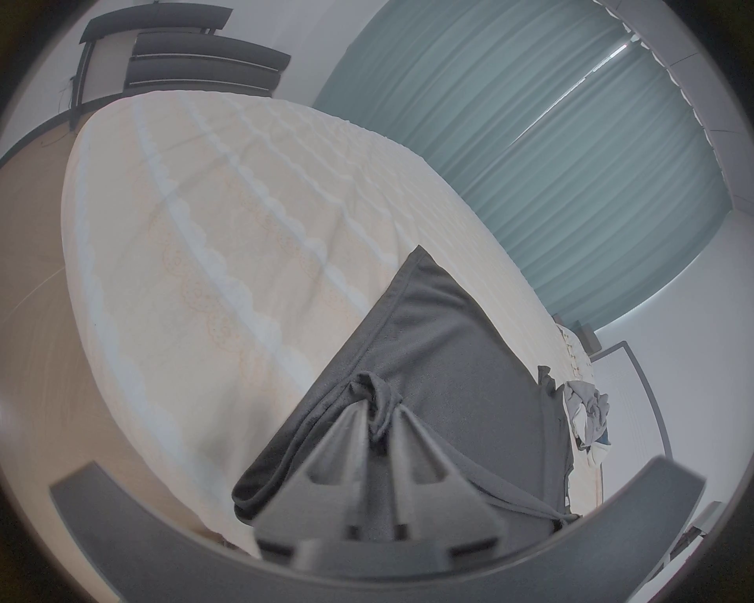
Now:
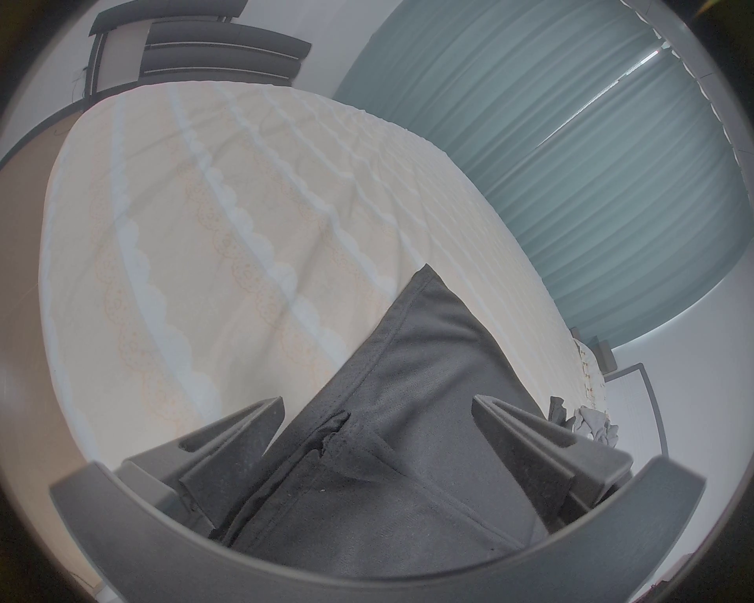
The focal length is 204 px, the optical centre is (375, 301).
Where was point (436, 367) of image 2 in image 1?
[436, 322]
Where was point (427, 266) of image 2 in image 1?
[419, 247]
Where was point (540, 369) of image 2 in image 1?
[525, 341]
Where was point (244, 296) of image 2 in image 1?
[289, 259]
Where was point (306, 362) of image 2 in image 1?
[341, 309]
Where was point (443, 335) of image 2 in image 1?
[438, 299]
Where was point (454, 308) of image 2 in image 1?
[444, 280]
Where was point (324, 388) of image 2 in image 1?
[356, 328]
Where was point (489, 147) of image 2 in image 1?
[463, 150]
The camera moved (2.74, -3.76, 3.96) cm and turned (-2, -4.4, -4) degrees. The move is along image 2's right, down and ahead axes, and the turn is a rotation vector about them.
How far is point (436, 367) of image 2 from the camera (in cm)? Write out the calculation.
In image 1: (436, 322)
Lens distortion: small
Without the rotation = (436, 322) rotated by (2, 4.4, 4) degrees = (452, 320)
Disparity in y = 320 - 367 = -47 px
Pixels from centre = 320 - 301 = 19 px
Depth = (focal length · move down - pixels from centre · move ahead) / disparity = (204 · (-3.76) - 19 · 3.96) / (-47) = (-767.04 - 75.24) / (-47) = -842.28 / (-47) = 17.9 cm
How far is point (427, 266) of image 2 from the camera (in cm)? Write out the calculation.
In image 1: (419, 247)
Lens distortion: small
Without the rotation = (419, 247) rotated by (2, 4.4, 4) degrees = (440, 242)
Disparity in y = 242 - 266 = -24 px
Pixels from centre = 242 - 301 = -59 px
Depth = (focal length · move down - pixels from centre · move ahead) / disparity = (204 · (-3.76) - (-59) · 3.96) / (-24) = (-767.04 - (-233.64)) / (-24) = -533.4 / (-24) = 22.2 cm
